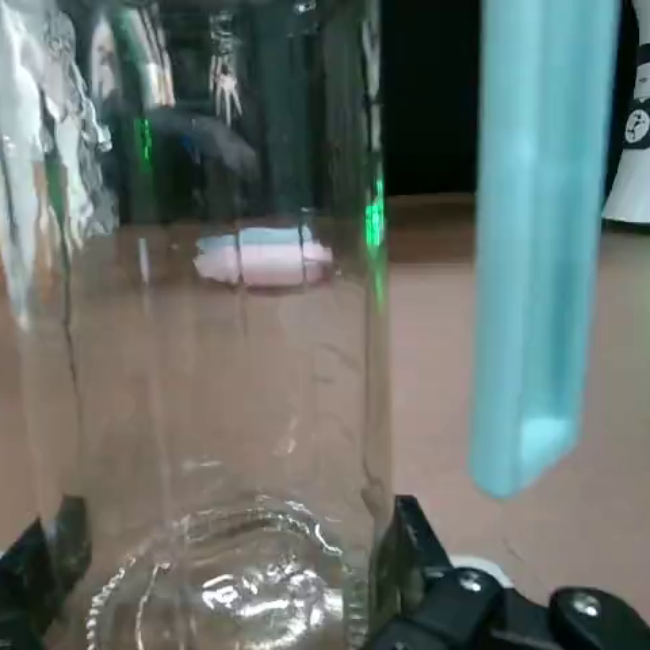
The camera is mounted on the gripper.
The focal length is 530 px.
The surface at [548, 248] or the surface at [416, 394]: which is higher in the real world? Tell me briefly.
It's the surface at [548, 248].

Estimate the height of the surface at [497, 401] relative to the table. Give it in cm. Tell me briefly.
It's 7.3 cm up.

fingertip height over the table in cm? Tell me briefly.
I'd estimate 1.8 cm.

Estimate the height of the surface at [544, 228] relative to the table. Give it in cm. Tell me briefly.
It's 10.3 cm up.

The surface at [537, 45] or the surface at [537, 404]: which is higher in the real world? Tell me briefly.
It's the surface at [537, 45].

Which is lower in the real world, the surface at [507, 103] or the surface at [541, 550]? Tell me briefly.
It's the surface at [541, 550].

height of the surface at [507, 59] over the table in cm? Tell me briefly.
It's 12.7 cm up.

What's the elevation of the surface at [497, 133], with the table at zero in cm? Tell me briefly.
It's 11.7 cm up.

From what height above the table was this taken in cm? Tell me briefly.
The camera is at 11.6 cm.

